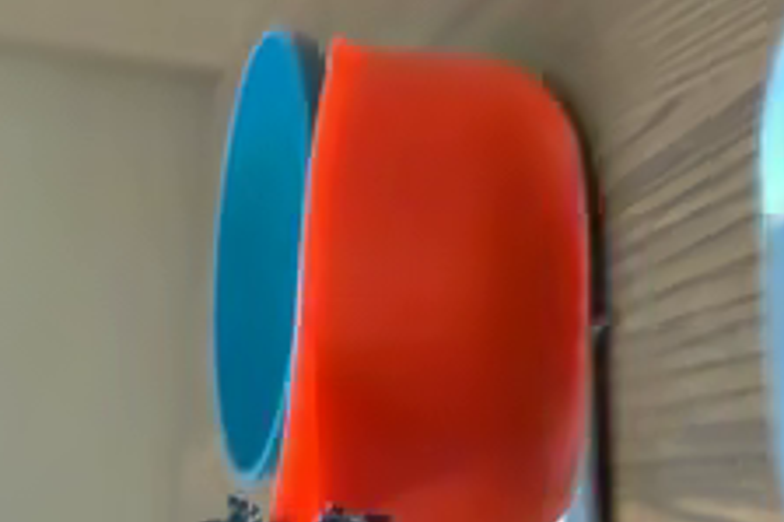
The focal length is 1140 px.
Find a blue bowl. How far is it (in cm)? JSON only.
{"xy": [260, 334], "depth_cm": 49.0}
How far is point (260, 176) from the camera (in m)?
0.50
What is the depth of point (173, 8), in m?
1.05
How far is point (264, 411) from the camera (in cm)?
45.9
